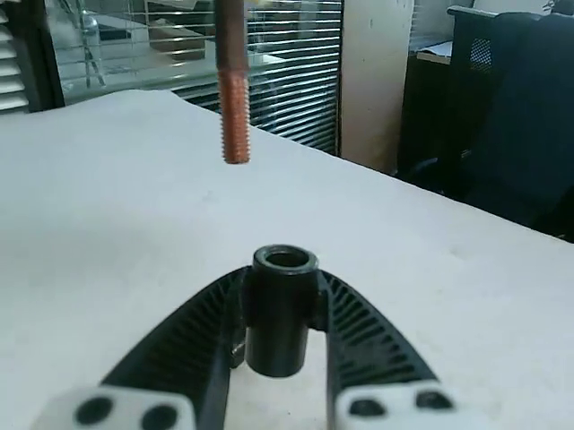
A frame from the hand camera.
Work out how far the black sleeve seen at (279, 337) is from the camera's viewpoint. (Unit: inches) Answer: It's 4.9 inches away.
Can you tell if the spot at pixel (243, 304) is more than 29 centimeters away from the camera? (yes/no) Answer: No.
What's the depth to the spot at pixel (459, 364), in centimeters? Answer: It's 27.9 centimeters away.
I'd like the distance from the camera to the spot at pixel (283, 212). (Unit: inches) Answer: It's about 16.4 inches away.
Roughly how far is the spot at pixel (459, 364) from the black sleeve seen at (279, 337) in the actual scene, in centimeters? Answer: I get 20.4 centimeters.
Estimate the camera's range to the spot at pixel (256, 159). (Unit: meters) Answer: About 0.529 meters.
